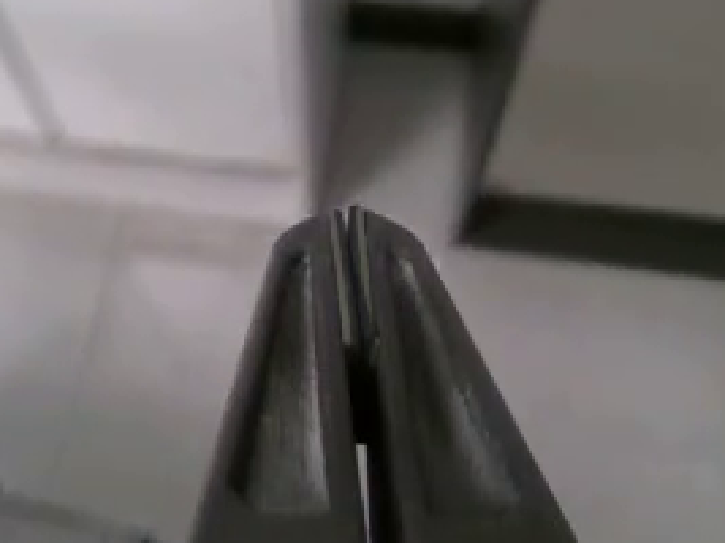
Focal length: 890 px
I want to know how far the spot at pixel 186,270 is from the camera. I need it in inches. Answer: It's about 43.4 in away.
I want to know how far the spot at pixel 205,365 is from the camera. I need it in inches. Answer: It's about 42.2 in away.
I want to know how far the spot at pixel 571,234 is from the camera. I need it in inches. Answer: It's about 45.0 in away.
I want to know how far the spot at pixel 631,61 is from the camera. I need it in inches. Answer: It's about 35.6 in away.
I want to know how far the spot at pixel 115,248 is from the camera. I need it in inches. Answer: It's about 43.4 in away.
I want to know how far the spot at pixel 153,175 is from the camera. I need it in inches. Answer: It's about 44.6 in away.
